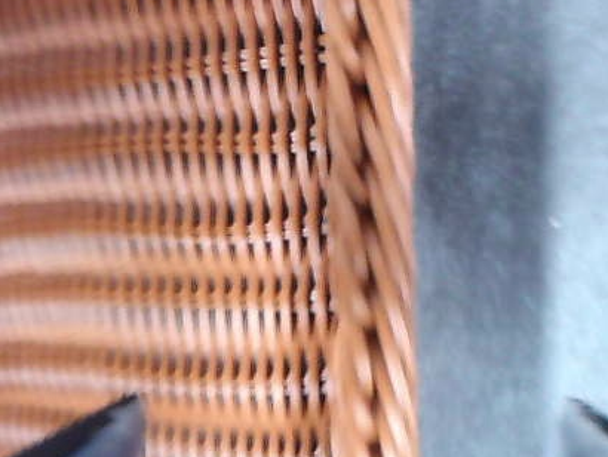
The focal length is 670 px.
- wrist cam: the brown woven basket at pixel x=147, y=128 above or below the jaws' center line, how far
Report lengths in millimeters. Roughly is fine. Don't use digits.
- Forty-five millimetres up.
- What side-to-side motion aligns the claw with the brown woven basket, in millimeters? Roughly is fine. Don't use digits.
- Sixty-one millimetres to the left.
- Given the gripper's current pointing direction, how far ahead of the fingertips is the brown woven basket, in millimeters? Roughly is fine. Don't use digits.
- Seventy-eight millimetres.
